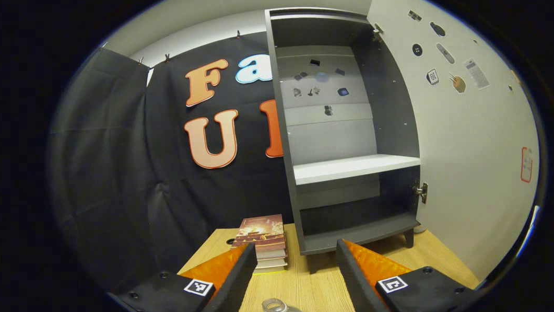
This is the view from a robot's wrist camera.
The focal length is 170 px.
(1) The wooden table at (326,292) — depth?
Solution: 274 millimeters
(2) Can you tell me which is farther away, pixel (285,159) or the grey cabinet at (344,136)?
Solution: the grey cabinet at (344,136)
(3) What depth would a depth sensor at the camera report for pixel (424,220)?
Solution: 276 millimeters
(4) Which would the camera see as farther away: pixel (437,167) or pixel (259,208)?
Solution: pixel (259,208)
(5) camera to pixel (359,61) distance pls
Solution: 568 millimeters
